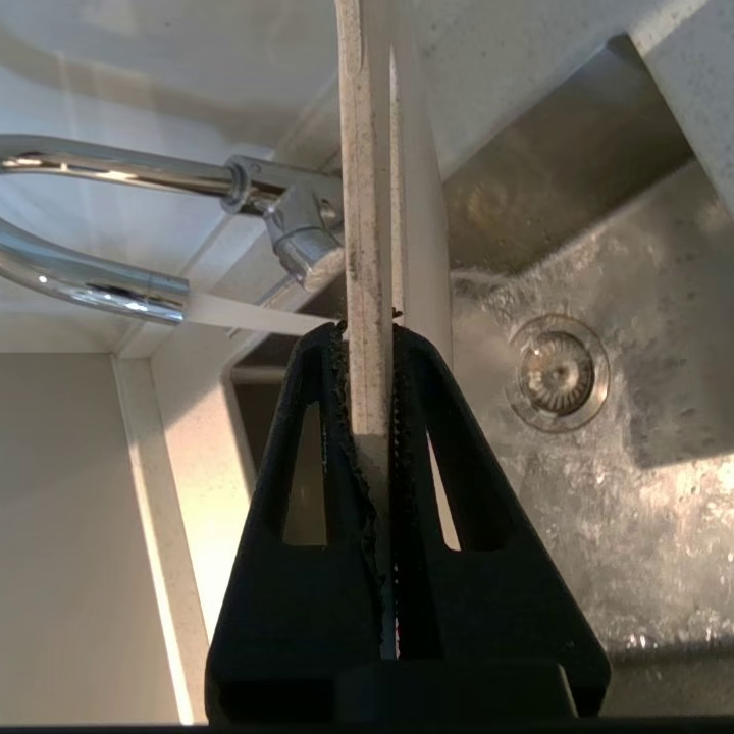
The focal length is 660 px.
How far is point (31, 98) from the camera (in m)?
0.44
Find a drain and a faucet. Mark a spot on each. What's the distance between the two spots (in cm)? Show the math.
Drain: at (556, 394), depth ≈ 64.5 cm
Faucet: at (266, 190), depth ≈ 50.4 cm
Gap across the image ≈ 32.0 cm
Depth gap = 64.5 - 50.4 = 14.1 cm
Total distance = √(gap across the image² + depth gap²) = √(32.0² + 14.1²) = 35.0 cm
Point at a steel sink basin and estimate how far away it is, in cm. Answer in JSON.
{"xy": [691, 480], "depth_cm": 54.5}
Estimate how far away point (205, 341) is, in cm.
75.5
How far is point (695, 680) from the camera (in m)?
0.54
